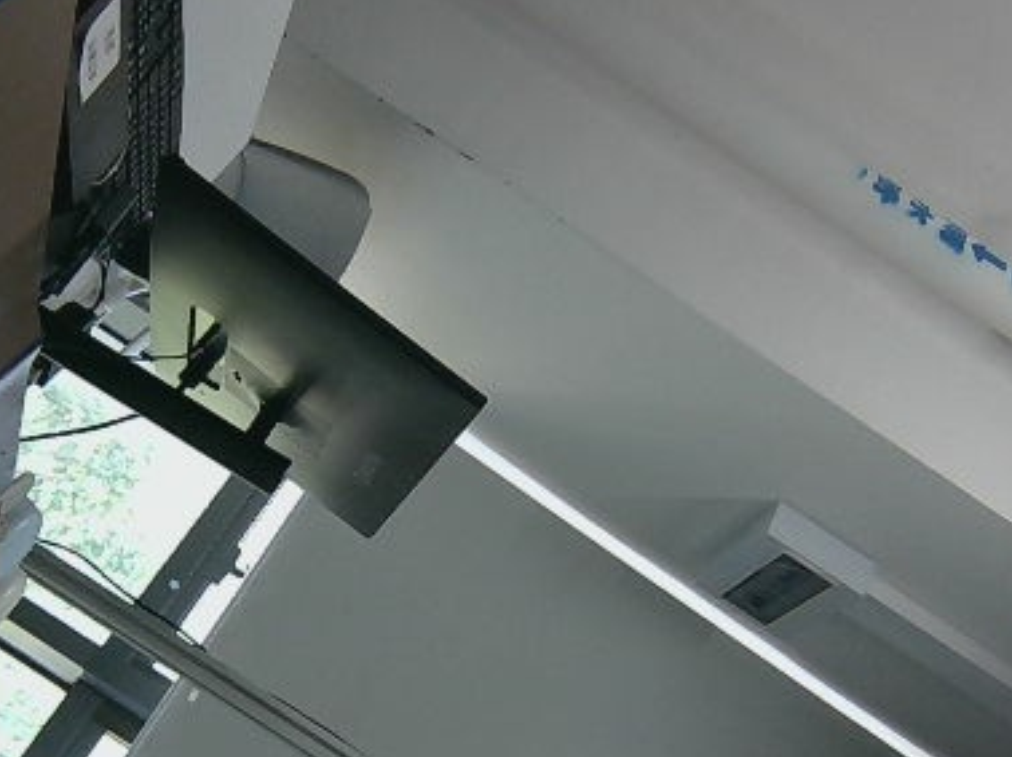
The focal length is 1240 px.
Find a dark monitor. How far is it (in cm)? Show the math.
Location: (261, 341)
Edges: (151, 254), (428, 469)
Size in pixels = √((428 − 151)² + (469 − 254)²) = 351 px
Actual size ≈ 31.3 cm
Depth = focal length × actual size / size in pixels = 1240 × 31.3 / 351 = 110.6 cm
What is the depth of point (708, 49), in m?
2.546
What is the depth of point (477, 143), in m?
2.311
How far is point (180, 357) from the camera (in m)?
1.277
